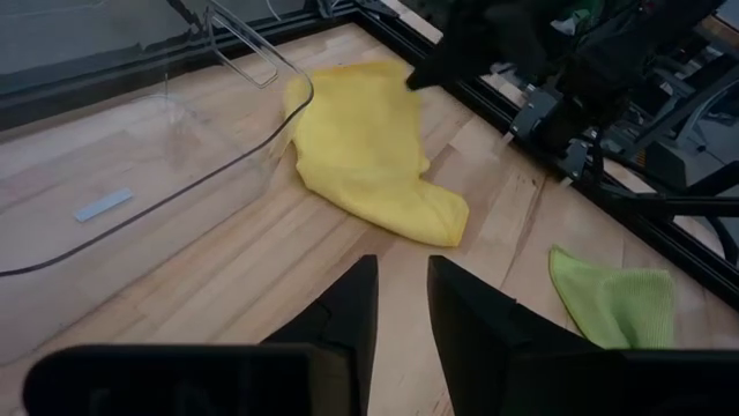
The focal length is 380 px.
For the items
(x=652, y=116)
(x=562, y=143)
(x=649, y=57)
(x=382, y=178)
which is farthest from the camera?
(x=652, y=116)

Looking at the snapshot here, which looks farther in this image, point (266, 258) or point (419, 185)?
point (419, 185)

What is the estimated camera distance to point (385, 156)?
40.2cm

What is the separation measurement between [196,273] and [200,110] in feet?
0.578

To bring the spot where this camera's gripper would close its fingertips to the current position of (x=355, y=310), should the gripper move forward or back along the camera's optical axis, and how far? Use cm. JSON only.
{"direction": "back", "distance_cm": 3.9}

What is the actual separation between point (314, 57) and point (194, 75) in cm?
16.7

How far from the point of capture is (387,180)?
390 mm

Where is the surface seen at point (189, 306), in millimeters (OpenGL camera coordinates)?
(-124, -65, -254)

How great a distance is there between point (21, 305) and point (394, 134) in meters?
0.336

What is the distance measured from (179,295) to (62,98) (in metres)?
0.195

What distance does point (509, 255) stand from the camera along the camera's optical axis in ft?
1.367

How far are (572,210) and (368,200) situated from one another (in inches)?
12.89

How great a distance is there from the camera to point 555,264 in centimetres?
43.3

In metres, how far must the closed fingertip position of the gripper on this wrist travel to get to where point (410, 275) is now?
0.240

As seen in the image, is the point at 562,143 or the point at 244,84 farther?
the point at 562,143

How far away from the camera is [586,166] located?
58.0cm

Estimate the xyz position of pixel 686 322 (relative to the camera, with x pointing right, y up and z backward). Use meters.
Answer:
(0.406, -0.143, -0.478)

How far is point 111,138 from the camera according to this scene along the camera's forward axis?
30.6cm

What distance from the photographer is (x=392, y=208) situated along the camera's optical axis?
373 millimetres

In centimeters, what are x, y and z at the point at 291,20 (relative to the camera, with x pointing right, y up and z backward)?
(-10.8, 25.7, -49.9)

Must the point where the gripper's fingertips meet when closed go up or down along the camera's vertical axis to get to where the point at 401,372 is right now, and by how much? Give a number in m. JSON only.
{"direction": "down", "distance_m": 0.104}

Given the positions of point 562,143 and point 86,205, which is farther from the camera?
point 562,143

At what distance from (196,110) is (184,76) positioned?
5.0 cm

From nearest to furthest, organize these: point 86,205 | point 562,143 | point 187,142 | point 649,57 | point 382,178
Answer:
point 86,205 < point 187,142 < point 382,178 < point 649,57 < point 562,143

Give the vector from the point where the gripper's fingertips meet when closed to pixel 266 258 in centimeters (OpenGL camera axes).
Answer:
(-9.4, -1.8, -18.8)

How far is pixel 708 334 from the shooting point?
481 mm

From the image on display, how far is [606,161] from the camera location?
68.3 cm
